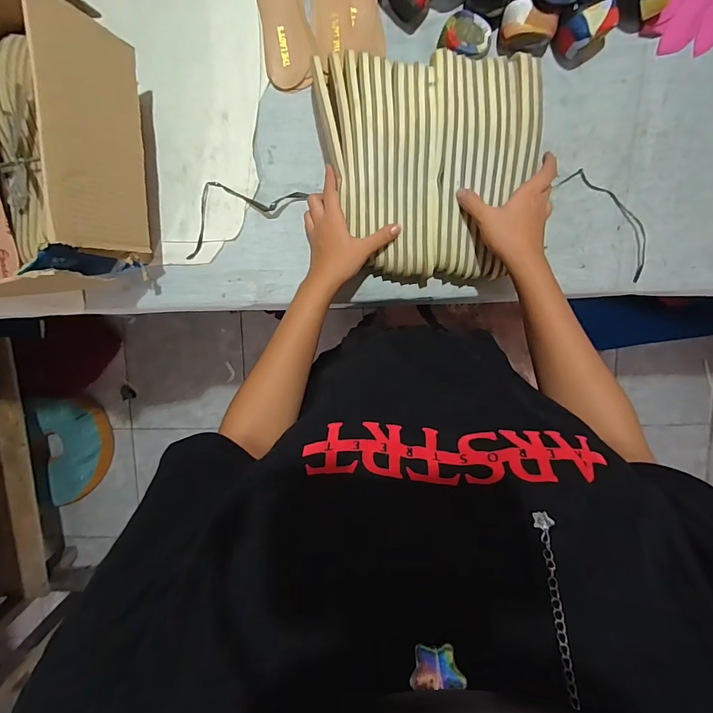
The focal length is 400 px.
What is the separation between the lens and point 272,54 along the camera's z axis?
49.7 cm

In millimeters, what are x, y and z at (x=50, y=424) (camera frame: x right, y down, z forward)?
(-983, 215, 1275)

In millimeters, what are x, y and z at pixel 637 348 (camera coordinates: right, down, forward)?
(884, -26, 1276)

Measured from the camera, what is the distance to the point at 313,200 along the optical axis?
484 millimetres

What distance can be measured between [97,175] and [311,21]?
1.056 feet

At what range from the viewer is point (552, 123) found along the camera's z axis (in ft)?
1.659

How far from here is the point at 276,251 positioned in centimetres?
53.8

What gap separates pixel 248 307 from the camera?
1.812 feet

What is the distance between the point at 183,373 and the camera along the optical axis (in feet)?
4.422

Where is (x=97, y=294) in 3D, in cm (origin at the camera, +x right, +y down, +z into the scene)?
(-36.0, -8.7, 54.9)

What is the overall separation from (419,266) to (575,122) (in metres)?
0.271

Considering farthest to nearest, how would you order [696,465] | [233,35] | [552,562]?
[696,465], [233,35], [552,562]

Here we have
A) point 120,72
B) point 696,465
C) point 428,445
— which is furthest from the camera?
point 696,465

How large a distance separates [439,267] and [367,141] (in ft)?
0.548

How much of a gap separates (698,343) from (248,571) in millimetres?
1526

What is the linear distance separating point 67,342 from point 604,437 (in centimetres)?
138.3

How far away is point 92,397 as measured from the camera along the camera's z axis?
1.293 metres

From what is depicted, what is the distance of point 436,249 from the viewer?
0.484m

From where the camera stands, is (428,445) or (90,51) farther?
(90,51)

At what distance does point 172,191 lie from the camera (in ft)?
1.719

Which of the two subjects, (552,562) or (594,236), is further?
(594,236)

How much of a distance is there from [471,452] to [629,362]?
1331mm
